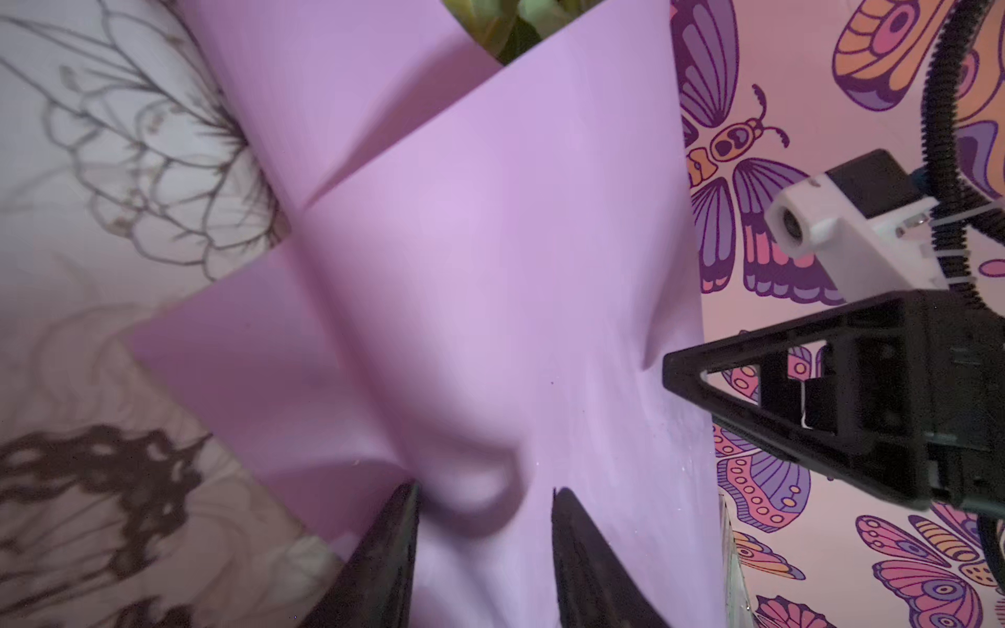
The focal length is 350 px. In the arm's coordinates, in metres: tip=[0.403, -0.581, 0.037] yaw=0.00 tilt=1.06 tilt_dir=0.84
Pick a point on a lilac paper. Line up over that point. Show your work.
Lilac paper: pixel (322, 384)
Spot straight below the gripper: (442, 501)
Gap right in the image ~ -0.038 m
Gap up in the image ~ 0.030 m
Image right, in the arm's axes = (cos(yaw), sin(yaw)) = (cos(0.00), sin(0.00)) = (1.000, 0.000)
Image up, in the arm's axes = (-sin(yaw), cos(yaw)) = (0.000, 1.000)
Move = gap right * image right + gap up * image up = -0.038 * (1.000, 0.000) + 0.030 * (0.000, 1.000) = (-0.038, 0.030) m
New position = tip + move = (0.403, -0.581) + (-0.038, 0.030) = (0.365, -0.551) m
Length of the move = sqrt((-0.038)**2 + 0.030**2) = 0.048 m
Lined up already (within 0.02 m)? 0.048 >= 0.02, so no
